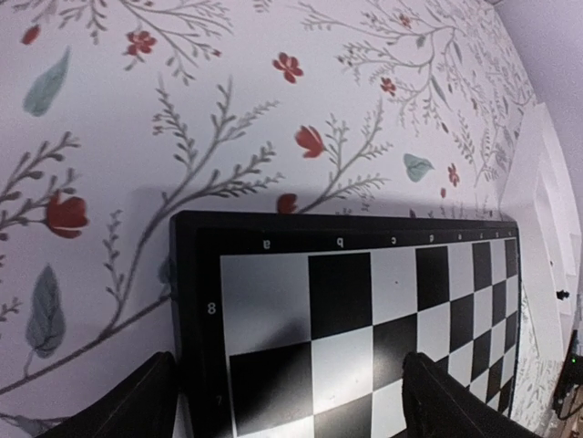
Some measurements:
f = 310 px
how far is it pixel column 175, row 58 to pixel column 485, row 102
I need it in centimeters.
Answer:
30.4 centimeters.
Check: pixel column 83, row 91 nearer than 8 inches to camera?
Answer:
Yes.
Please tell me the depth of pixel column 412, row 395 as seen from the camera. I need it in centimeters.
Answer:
8.4 centimeters.
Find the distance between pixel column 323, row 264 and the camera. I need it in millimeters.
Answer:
119 millimeters.
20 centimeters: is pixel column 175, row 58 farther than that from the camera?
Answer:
No.
